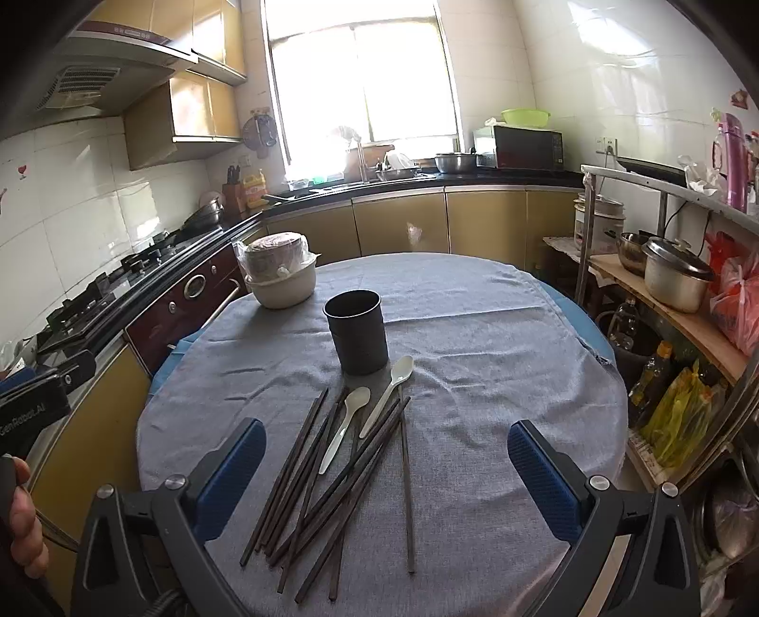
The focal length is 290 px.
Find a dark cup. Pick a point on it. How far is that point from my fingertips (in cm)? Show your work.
Where the fingertips would meet: at (386, 415), depth ~ 12.9 cm
Dark cup: at (351, 332), depth ~ 38.5 cm
Forward = object depth - fingertip depth = 38.5 - 12.9 = 25.6 cm
Right of the fingertips ~ -4.4 cm
Down from the fingertips ~ -3.9 cm
Total distance = sqrt(forward**2 + right**2 + down**2) = sqrt(25.6**2 + (-4.4)**2 + (-3.9)**2) = 26.3 cm
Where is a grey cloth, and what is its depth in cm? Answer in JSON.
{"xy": [496, 352], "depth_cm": 42.1}
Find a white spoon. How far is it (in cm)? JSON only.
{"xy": [359, 397], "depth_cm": 38.7}
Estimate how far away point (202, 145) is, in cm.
107.9
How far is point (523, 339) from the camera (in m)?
0.436
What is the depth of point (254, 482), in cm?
28.7
